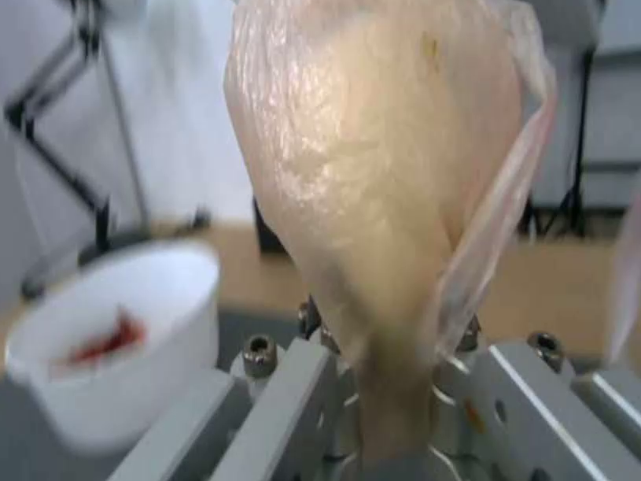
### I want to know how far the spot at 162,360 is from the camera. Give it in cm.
41.9

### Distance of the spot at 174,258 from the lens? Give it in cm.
58.8

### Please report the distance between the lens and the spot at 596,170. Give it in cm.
247.5

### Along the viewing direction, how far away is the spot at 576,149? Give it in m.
2.460

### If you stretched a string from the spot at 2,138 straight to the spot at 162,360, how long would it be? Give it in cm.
101.9

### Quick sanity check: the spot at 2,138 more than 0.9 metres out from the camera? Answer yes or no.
yes

